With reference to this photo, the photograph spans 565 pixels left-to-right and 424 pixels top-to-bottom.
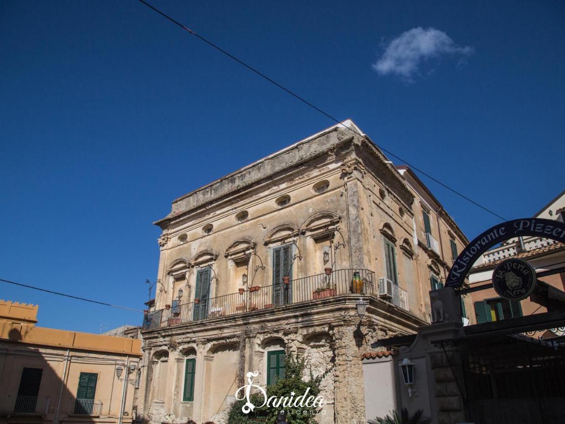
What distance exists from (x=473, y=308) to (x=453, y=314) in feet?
50.9

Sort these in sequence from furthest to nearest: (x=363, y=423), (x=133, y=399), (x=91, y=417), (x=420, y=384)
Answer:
(x=91, y=417), (x=133, y=399), (x=363, y=423), (x=420, y=384)

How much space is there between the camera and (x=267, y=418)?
14155 millimetres

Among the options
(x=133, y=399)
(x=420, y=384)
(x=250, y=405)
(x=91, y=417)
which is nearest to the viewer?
(x=420, y=384)

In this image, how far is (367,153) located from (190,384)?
1140cm

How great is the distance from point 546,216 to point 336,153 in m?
14.3

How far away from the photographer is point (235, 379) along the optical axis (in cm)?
1631

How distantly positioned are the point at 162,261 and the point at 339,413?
12.5 metres

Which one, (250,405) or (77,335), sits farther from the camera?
(77,335)

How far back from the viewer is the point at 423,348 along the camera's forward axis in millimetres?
10466

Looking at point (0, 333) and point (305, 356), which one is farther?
point (0, 333)

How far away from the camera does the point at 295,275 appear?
644 inches

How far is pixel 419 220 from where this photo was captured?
21.6 m

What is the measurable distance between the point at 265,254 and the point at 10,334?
47.5 feet

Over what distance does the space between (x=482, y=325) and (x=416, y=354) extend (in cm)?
184

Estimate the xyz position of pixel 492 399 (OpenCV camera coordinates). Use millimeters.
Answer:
(4341, 3879, 9343)

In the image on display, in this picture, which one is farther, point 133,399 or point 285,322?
point 133,399

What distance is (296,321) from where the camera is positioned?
14.9 metres

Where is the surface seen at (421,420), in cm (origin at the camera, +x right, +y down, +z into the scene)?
(314, 469, 1017)

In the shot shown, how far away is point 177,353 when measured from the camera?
18571 millimetres

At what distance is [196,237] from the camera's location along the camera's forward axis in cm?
2118

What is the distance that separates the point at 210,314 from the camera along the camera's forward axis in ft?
60.5

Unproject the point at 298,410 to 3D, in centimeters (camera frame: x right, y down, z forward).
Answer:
(49, 599, 1359)
